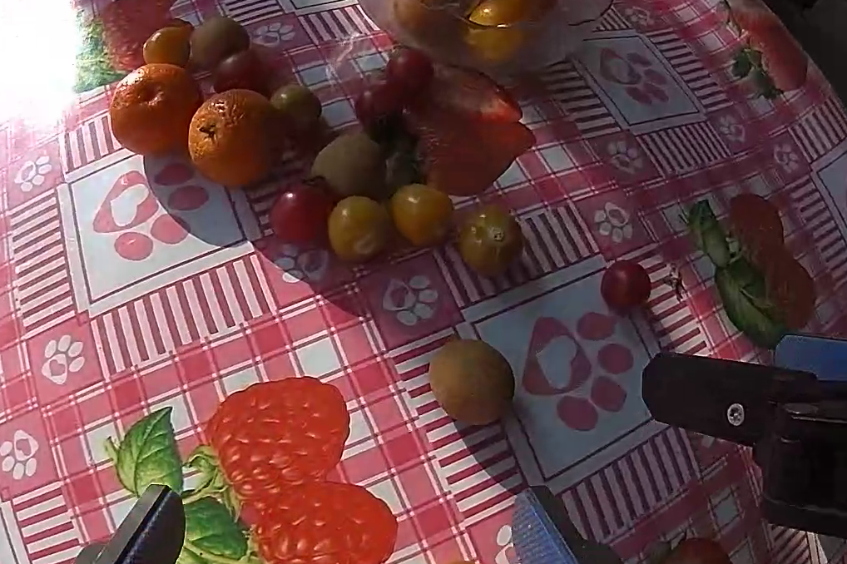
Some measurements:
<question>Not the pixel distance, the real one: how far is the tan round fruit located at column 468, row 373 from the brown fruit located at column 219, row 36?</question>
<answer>about 17cm</answer>
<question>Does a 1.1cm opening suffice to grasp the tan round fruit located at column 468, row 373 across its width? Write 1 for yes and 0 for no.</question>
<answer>0</answer>
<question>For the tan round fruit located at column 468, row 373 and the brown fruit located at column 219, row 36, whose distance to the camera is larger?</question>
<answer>the brown fruit</answer>
